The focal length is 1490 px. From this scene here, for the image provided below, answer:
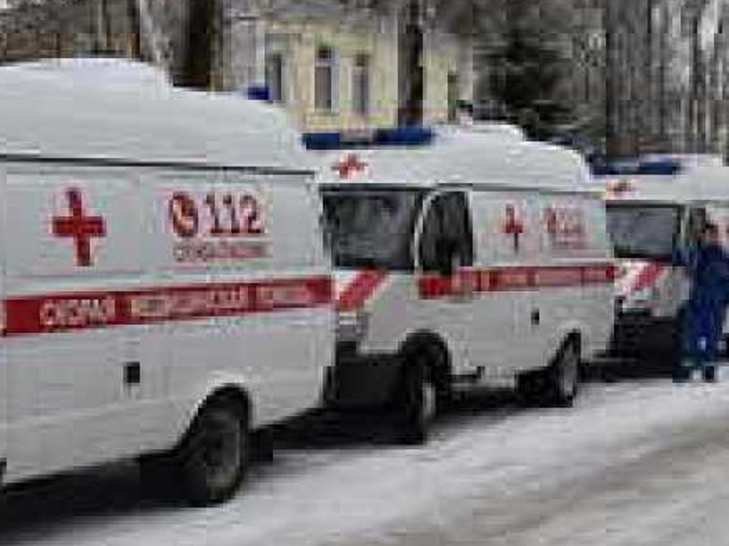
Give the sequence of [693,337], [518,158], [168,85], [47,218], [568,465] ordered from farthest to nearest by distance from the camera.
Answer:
[693,337]
[518,158]
[568,465]
[168,85]
[47,218]

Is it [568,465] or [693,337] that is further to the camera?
[693,337]

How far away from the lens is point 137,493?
9816mm

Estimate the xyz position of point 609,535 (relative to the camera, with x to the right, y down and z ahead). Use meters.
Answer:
(1.42, 1.53, 8.77)

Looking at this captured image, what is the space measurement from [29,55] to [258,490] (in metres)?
17.0

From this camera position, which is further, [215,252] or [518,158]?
[518,158]

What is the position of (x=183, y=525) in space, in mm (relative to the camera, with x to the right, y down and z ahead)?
(-1076, 1505, 8792)

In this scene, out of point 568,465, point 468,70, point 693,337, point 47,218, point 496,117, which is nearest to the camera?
point 47,218

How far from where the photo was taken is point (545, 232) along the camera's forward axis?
14134 mm

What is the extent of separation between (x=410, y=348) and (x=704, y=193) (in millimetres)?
8403

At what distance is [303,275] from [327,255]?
0.44m

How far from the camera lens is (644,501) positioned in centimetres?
981

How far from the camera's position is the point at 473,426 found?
13.3 meters

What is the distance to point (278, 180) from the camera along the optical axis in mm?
10171

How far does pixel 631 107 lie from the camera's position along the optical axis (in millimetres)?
44916

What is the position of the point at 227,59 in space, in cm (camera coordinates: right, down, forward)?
(-346, -537, 3746)

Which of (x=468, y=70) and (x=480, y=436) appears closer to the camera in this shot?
(x=480, y=436)

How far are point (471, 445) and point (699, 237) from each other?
290 inches

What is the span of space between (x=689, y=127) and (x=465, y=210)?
120 feet

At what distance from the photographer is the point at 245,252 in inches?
380

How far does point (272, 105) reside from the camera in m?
10.4

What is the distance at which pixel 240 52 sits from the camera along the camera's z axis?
129 ft

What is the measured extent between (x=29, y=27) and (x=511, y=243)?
39.3ft
